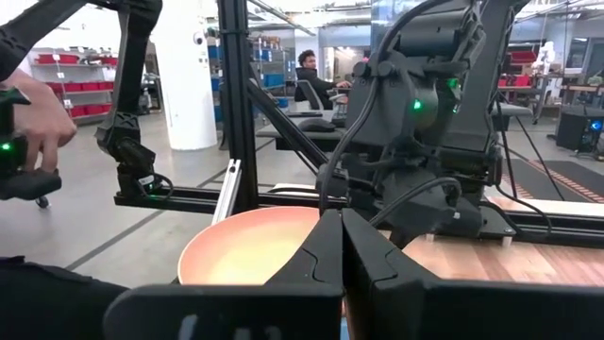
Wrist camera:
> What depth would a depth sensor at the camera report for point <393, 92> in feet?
0.8
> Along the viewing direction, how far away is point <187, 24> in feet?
12.9
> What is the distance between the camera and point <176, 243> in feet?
6.8
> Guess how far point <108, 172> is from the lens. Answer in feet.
11.8
